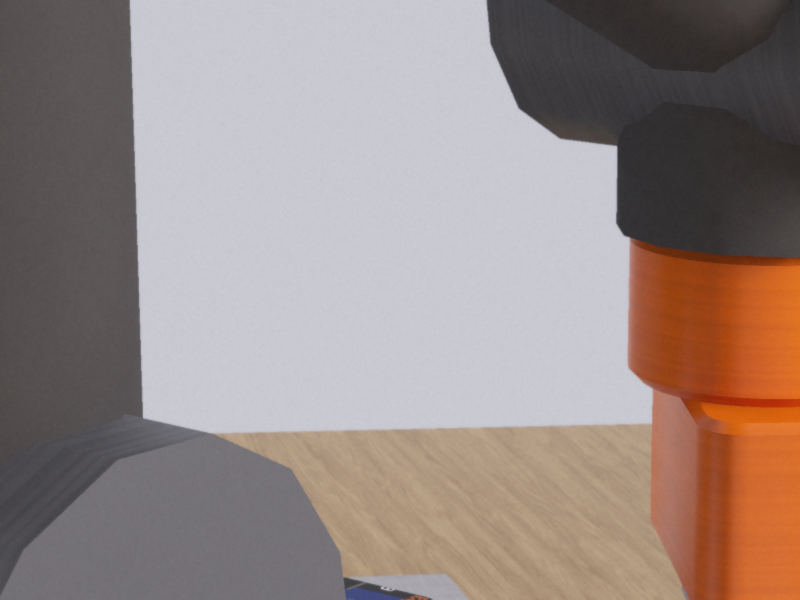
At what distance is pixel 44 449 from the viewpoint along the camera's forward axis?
428mm

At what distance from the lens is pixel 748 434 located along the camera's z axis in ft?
2.191

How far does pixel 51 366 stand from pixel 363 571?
4065mm

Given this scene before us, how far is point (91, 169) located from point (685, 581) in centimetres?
31.1

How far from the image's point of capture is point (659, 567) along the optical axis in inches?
179.48

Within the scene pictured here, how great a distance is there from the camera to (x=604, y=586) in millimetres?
4437

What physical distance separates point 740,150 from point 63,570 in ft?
0.980

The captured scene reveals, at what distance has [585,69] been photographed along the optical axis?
2.238 ft

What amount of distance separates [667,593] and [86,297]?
403.6 centimetres

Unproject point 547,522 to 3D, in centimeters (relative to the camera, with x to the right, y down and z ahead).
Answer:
(26.6, 40.2, 481.4)

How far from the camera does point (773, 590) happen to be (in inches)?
26.63

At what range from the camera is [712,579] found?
67.9cm

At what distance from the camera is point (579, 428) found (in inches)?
218.02

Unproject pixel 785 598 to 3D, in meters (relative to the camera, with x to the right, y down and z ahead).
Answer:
(0.098, 0.076, 0.677)

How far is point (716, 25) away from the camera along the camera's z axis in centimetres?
63.2

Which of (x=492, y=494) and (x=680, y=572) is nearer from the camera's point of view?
(x=680, y=572)

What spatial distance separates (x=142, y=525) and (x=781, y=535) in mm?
283

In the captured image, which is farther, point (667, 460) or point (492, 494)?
point (492, 494)

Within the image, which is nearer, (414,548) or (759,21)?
(759,21)

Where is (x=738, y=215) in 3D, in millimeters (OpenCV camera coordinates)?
(85, -21, 670)

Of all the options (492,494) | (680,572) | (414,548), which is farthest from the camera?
(492,494)

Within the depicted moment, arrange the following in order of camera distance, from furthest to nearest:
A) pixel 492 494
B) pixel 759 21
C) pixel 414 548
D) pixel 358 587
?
1. pixel 492 494
2. pixel 414 548
3. pixel 358 587
4. pixel 759 21
